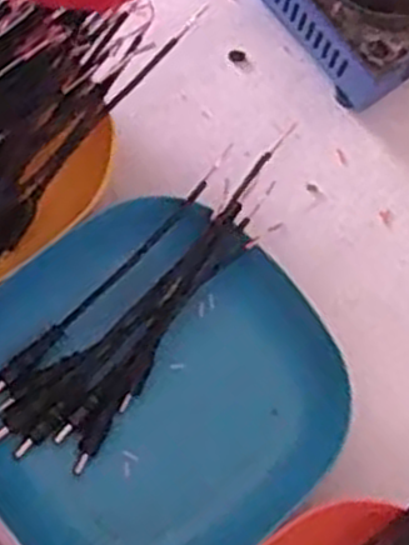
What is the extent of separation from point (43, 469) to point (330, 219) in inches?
6.38

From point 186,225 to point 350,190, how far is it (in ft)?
0.276

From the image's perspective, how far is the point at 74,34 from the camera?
15.36 inches

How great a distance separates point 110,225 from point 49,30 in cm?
8.7

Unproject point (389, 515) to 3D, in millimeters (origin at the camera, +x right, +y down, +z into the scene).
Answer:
(69, 91, 361)

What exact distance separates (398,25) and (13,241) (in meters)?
0.186

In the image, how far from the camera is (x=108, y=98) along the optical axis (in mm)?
392

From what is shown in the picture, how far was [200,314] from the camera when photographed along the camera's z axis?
1.307ft

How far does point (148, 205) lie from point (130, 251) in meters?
0.020

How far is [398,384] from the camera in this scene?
40.0cm

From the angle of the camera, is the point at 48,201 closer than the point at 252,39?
Yes

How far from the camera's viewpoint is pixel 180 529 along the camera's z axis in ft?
1.228

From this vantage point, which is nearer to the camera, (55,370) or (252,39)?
(55,370)

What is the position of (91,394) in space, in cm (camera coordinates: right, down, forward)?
(-4.5, 4.9, 38.3)

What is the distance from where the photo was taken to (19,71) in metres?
0.388

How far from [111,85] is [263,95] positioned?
7.9cm

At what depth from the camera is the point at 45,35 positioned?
15.33 inches

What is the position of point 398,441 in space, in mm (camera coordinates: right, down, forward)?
(79, 68, 389)

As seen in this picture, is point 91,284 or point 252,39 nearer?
point 91,284

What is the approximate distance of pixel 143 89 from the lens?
1.396 ft

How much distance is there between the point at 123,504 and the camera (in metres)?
0.378
